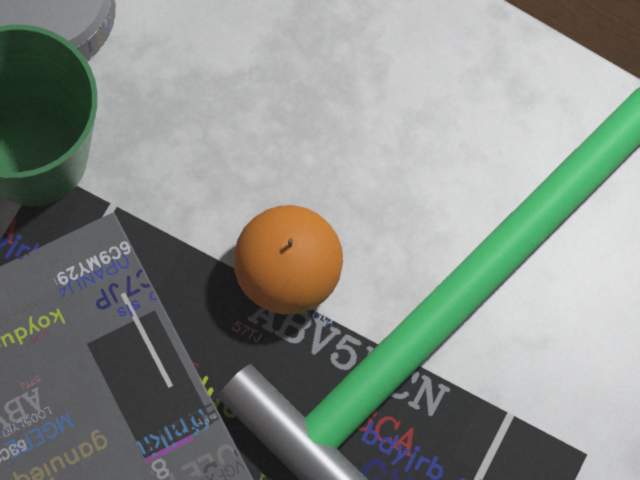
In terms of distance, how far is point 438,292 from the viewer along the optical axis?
0.933 metres

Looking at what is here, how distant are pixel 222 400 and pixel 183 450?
0.038 m

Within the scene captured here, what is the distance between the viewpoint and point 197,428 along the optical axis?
0.900m

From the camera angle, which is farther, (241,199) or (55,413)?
(241,199)

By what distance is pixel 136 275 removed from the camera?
92.4 cm

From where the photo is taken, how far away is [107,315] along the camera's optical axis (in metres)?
0.916

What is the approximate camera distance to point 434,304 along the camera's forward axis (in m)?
0.928

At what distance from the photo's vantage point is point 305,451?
0.899 meters

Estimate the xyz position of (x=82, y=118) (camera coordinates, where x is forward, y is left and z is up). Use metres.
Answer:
(0.940, 0.136, 0.070)

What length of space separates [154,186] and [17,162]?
81 millimetres

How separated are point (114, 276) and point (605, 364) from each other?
28.7 centimetres

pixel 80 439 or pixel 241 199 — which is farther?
pixel 241 199

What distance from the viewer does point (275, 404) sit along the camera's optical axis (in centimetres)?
90.6

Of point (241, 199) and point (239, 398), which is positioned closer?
point (239, 398)

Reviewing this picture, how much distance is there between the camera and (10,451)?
89.2cm

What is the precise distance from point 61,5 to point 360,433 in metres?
0.304

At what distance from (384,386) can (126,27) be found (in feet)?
0.896

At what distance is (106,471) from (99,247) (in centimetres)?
12.7

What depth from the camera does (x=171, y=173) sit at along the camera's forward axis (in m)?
0.969

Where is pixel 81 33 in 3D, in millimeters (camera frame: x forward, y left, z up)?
(955, 139, 120)

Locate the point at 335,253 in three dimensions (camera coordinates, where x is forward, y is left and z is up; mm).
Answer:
(912, -9, -8)
